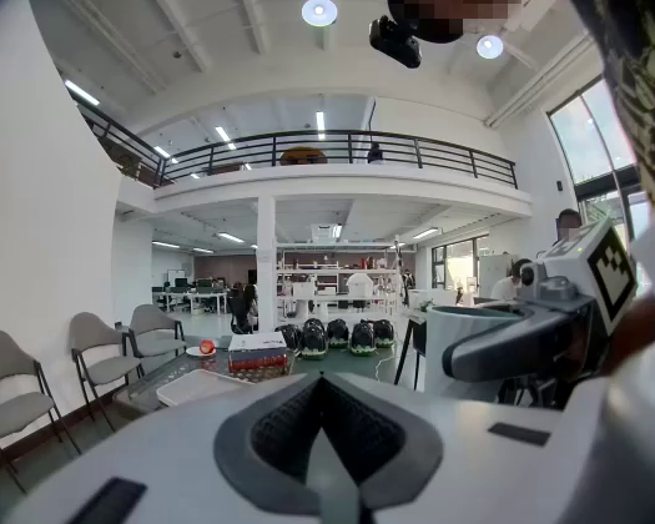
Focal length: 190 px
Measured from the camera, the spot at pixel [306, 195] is 9.6 ft away.
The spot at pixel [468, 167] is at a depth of 10.7 ft.
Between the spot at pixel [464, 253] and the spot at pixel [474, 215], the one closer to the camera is the spot at pixel [474, 215].
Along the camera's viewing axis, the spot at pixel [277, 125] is 18.1 ft out.
